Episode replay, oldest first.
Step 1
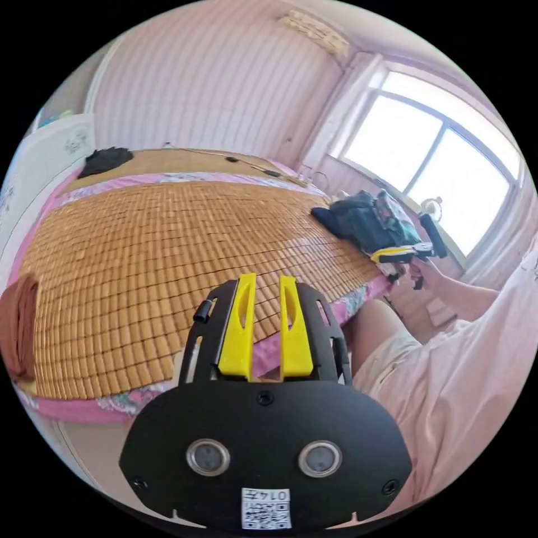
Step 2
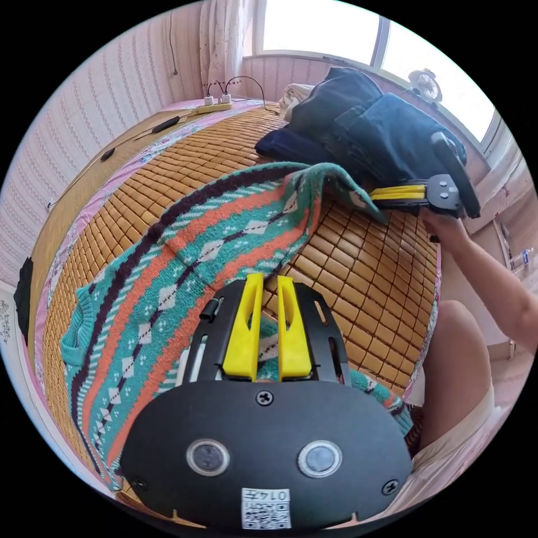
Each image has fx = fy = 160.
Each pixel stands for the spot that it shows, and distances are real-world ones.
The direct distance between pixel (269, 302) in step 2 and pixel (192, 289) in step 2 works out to 0.1 m.
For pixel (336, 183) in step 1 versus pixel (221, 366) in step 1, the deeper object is pixel (336, 183) in step 1.
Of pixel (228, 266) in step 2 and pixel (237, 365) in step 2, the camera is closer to pixel (237, 365) in step 2.
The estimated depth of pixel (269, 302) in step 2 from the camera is 0.2 m.
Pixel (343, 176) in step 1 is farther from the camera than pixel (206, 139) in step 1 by 0.4 m.
